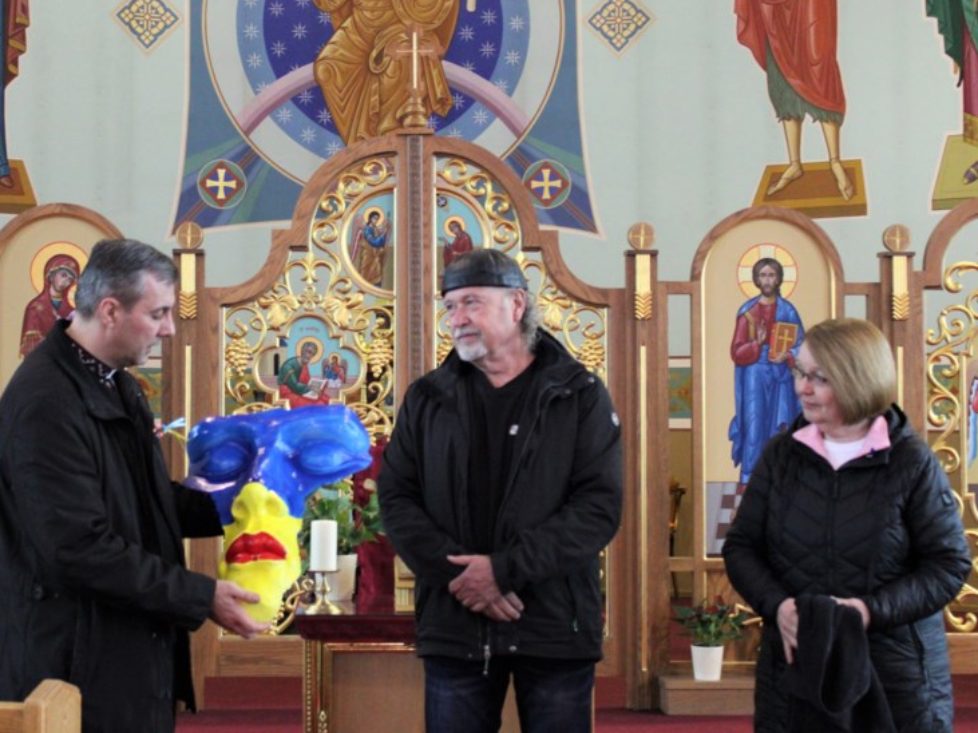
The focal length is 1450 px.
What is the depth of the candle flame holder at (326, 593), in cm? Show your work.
Edges: (324, 572), (324, 615)
Actual size: about 14.2 cm
Apparent size = 615 - 572 = 43 px
Depth = focal length * actual size / apparent size = 1450 * 14.2 / 43 = 478.8 cm
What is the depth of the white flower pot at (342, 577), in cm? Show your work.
Edges: (344, 554), (340, 602)
Actual size: about 17.4 cm
Apparent size = sqrt((344 - 340)^2 + (602 - 554)^2) = 48 px
Depth = focal length * actual size / apparent size = 1450 * 17.4 / 48 = 525.6 cm
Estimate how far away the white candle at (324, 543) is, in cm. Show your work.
Edges: (324, 519), (323, 573)
Actual size: about 17.8 cm
Apparent size = sqrt((324 - 323)^2 + (573 - 519)^2) = 54 px
Depth = focal length * actual size / apparent size = 1450 * 17.8 / 54 = 478.0 cm
